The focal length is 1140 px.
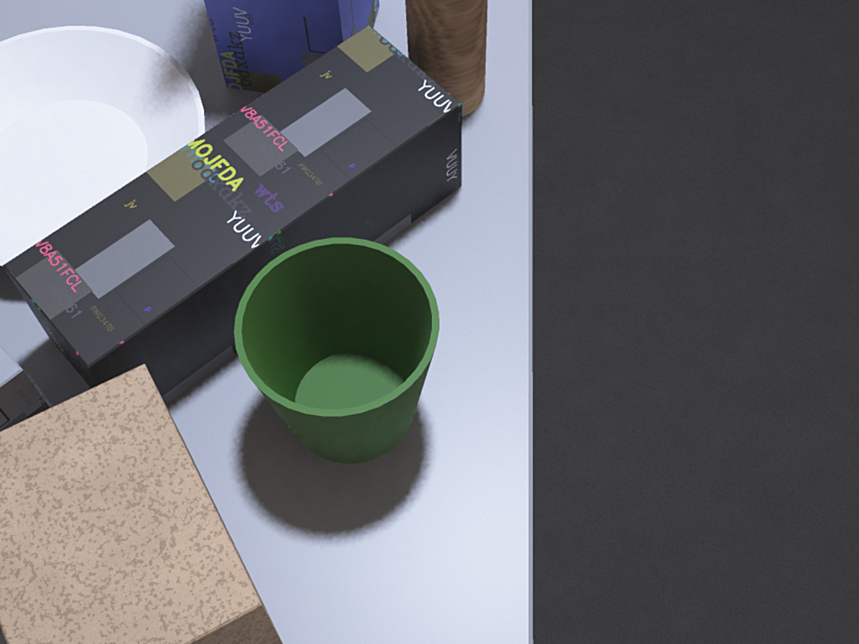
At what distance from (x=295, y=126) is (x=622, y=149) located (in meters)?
1.276

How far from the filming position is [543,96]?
1795mm

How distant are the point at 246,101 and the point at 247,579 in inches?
11.77

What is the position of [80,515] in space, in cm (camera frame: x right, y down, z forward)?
(-13.0, 7.2, 42.5)

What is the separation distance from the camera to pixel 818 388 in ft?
5.034

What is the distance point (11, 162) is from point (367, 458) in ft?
0.836

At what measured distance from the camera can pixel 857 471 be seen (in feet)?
4.838

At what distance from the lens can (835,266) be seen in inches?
64.13

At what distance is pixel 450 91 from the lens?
0.590 metres

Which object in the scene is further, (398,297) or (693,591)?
(693,591)

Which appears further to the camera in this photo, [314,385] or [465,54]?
[465,54]

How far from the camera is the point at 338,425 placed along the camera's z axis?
1.489 feet

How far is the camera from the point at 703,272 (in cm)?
162.9

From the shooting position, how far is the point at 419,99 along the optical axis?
0.533 metres

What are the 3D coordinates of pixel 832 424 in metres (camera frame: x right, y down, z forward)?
(0.531, 0.135, 1.508)

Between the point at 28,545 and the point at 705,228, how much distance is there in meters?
1.379
